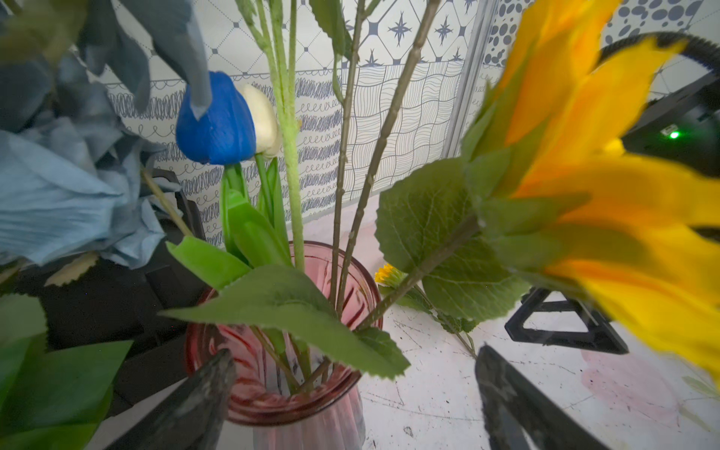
which way do i move the gripper sideways to get away from the pink vase at x=328, y=425?
[A] right
[B] left
[A]
In the camera image, which side of the sunflower at x=571, y=171 is the gripper on: left or right?
[A] right
[B] left
[B]
Is the gripper's fingertip position short of the pink vase at x=328, y=425 after moving 2.1 inches forward?
[A] No
[B] Yes
[A]
The pink vase at x=328, y=425 is staying where it is; to get the sunflower at x=571, y=171 there, must it go farther from the camera or closer to it?
[A] farther
[B] closer
[A]
